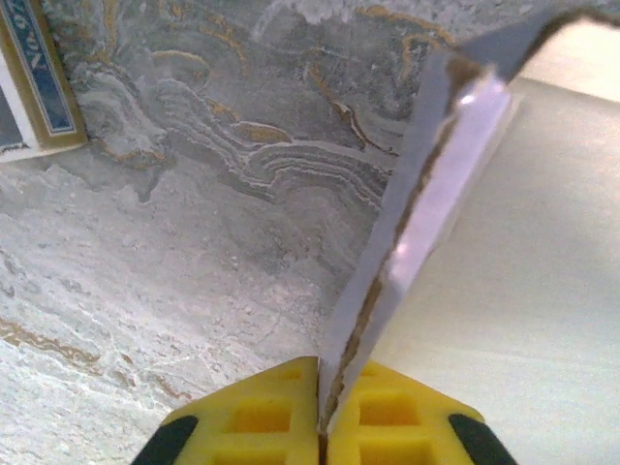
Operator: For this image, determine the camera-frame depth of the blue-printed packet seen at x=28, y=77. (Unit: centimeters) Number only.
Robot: 9.4
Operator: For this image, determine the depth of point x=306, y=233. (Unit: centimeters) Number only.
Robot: 11.9
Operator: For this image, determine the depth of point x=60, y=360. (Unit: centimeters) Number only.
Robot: 14.1
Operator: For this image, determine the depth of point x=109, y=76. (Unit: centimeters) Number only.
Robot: 10.5
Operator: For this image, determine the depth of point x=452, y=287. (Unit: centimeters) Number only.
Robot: 12.0
